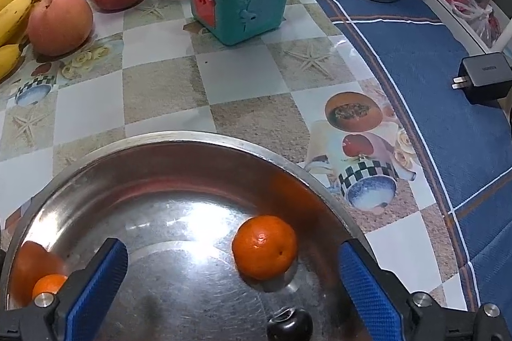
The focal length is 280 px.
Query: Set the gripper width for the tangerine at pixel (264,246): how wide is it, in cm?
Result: 3.6cm.
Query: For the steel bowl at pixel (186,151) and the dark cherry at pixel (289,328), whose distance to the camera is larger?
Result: The steel bowl.
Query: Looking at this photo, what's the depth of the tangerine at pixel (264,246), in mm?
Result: 144mm.
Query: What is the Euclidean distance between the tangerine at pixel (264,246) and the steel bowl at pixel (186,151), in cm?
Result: 7.3cm.
